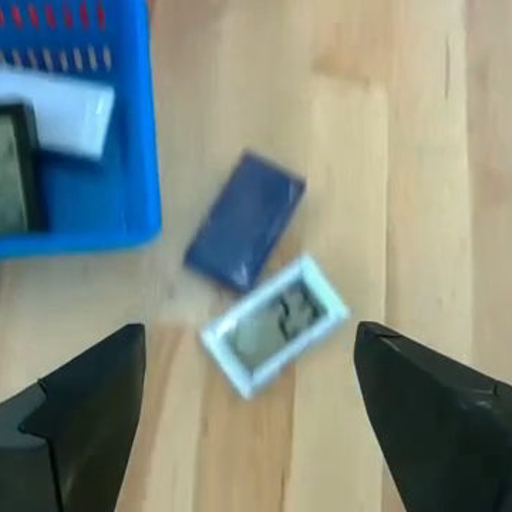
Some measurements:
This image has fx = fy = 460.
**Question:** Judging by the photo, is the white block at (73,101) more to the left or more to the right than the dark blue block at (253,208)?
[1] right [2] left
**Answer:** 2

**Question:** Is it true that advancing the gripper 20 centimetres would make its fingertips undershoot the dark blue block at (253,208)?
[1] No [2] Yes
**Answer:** 1

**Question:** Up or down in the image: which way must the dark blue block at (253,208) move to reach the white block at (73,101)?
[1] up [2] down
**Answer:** 1

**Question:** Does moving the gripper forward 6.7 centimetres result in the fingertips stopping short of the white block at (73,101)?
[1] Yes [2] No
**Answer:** 1

